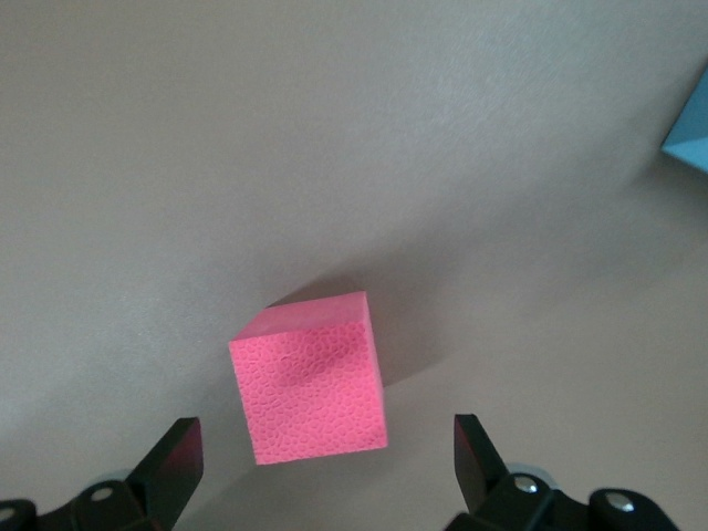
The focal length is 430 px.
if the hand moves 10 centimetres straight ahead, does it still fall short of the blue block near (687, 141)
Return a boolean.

false

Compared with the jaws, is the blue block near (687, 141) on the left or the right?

right

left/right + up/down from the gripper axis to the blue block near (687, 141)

right: 17.1 centimetres, up: 11.5 centimetres

